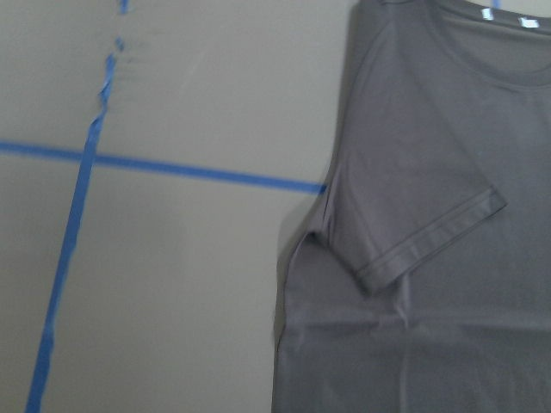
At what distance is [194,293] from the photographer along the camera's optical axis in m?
0.31

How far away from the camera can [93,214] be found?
1.026ft

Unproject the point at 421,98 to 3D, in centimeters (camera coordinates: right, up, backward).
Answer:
(14.5, 11.0, -40.0)

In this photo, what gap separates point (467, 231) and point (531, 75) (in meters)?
0.21

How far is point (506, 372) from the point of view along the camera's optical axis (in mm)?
344

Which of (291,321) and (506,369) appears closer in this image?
(291,321)

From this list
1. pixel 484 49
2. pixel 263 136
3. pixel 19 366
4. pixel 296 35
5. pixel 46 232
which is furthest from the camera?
pixel 484 49

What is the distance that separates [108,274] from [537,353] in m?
0.37

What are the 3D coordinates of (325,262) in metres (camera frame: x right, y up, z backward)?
(0.042, -0.046, -0.338)

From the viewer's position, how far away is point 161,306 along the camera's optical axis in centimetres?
30.5

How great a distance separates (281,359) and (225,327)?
0.165 ft

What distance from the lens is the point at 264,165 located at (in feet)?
1.15

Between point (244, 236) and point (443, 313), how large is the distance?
0.605 feet

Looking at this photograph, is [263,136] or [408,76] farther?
[408,76]

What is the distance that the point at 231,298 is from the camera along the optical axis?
12.47 inches

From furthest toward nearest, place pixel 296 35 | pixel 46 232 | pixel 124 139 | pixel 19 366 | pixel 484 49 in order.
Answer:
1. pixel 484 49
2. pixel 296 35
3. pixel 124 139
4. pixel 46 232
5. pixel 19 366

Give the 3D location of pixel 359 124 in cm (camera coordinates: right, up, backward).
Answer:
(7.9, 8.0, -37.9)

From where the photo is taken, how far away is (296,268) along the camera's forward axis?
0.33m

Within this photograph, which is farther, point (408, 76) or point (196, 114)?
point (408, 76)

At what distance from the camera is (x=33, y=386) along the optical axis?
27.5 centimetres

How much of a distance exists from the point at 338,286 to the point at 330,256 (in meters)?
0.03

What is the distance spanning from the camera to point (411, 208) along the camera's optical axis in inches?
14.38

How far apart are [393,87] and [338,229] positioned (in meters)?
0.16
